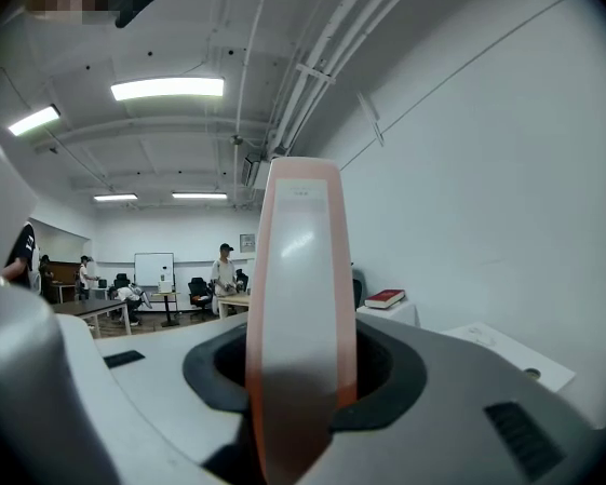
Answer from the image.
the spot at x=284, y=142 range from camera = 6 ft.
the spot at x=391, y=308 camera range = 3 ft.
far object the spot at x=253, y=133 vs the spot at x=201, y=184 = The spot at x=201, y=184.
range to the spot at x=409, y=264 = 3 ft.
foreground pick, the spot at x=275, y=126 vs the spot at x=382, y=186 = The spot at x=382, y=186.
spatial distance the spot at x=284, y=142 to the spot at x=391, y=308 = 7 ft.
